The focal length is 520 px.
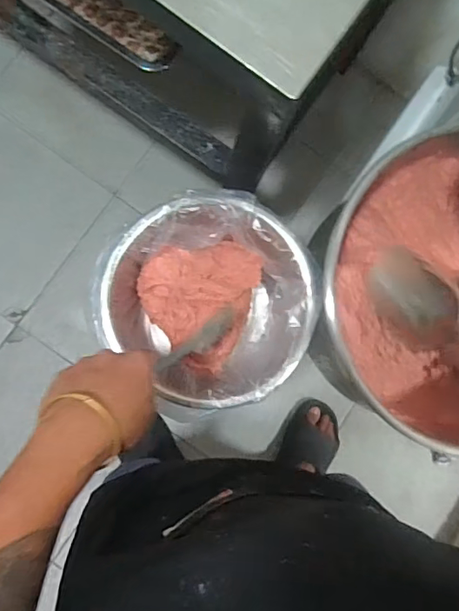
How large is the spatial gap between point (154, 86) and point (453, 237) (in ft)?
1.80

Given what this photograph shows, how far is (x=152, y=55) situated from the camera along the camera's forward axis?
2.765ft

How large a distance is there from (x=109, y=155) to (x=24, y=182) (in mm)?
229

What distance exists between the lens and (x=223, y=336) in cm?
69.7

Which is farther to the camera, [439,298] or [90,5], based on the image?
[90,5]

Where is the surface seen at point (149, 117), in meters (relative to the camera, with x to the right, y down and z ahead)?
(-0.135, -0.315, 0.868)

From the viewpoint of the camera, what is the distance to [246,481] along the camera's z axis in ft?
1.67

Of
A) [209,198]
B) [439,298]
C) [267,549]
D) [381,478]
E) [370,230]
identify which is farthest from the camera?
[381,478]

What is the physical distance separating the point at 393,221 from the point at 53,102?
957mm

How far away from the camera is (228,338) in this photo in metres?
0.70

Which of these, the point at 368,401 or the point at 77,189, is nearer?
the point at 368,401

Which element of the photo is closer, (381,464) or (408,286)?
(408,286)

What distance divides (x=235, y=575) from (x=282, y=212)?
119.1cm

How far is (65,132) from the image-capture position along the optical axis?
4.427 ft

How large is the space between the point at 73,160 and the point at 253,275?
80.9 cm

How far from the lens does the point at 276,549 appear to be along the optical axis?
0.857 feet

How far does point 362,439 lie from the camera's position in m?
1.29

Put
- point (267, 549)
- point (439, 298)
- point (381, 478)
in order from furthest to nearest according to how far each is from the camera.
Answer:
point (381, 478) > point (439, 298) > point (267, 549)

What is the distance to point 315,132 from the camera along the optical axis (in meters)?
1.39

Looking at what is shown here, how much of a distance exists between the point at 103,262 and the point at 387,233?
440 mm

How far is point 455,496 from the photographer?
1280 mm

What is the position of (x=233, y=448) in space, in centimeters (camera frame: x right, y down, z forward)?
(1.0, 34.7, 125.2)

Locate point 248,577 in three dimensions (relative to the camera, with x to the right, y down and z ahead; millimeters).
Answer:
(9, 129, 246)
